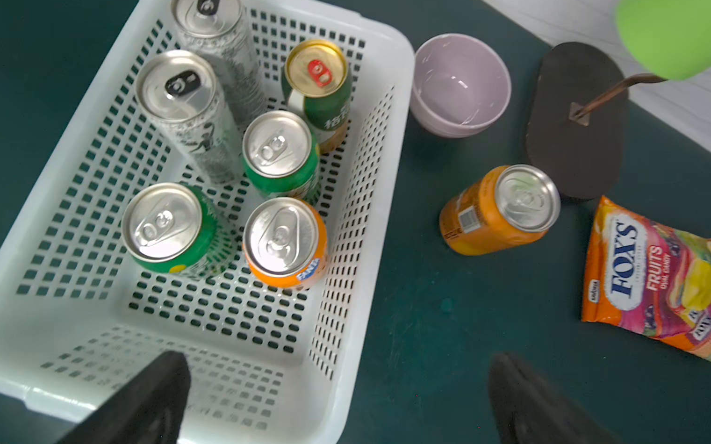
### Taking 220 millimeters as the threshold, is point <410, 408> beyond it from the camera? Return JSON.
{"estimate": true}

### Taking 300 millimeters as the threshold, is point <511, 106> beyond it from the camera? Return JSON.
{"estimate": true}

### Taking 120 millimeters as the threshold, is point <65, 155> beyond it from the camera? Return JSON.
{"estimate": true}

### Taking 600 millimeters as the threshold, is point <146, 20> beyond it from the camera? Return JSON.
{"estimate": false}

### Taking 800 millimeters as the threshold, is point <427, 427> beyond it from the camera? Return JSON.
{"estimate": false}

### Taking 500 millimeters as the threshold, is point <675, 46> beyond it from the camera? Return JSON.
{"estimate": false}

